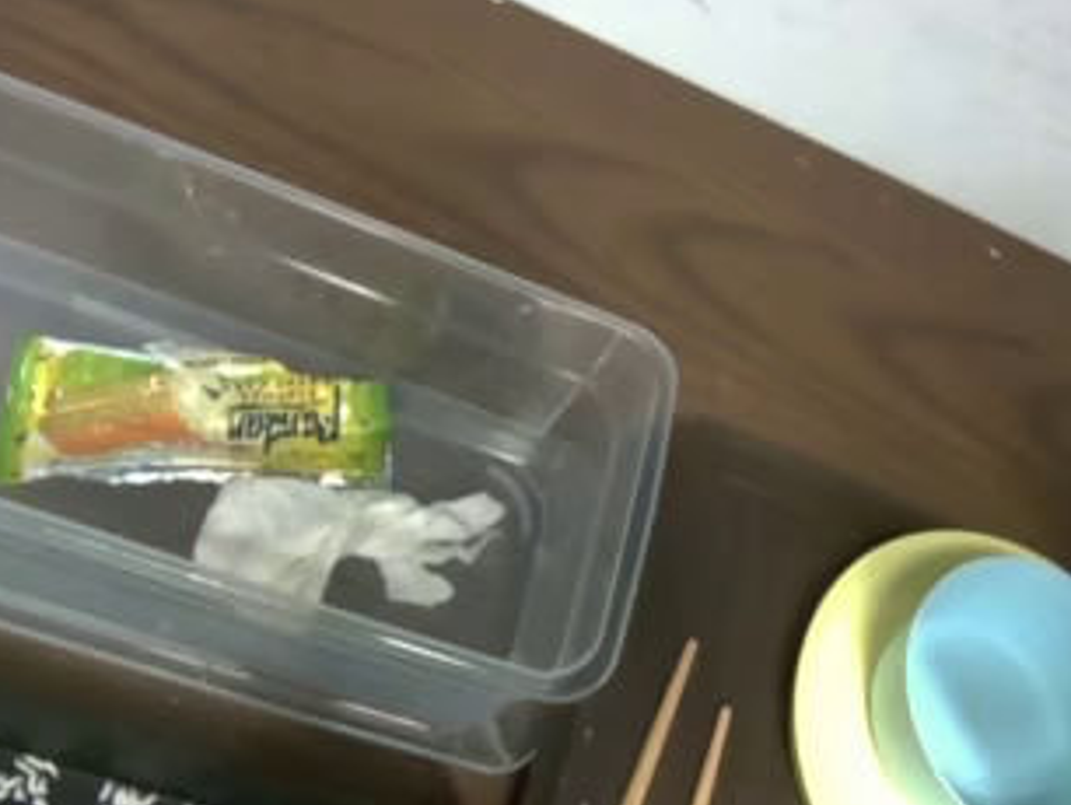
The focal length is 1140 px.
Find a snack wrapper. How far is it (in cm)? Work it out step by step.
Pixel: (166, 411)
Edges: (5, 409), (390, 413)
Span in pixels = sqrt((390 - 5)^2 + (413 - 409)^2) = 385 px
Actual span ≈ 13.3 cm
Depth = focal length * actual span / span in pixels = 1140 * 13.3 / 385 = 39.4 cm
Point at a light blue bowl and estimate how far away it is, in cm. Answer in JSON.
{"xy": [1037, 694], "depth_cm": 48.5}
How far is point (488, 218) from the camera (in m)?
0.506
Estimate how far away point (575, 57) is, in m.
0.557
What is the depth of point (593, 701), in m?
0.432
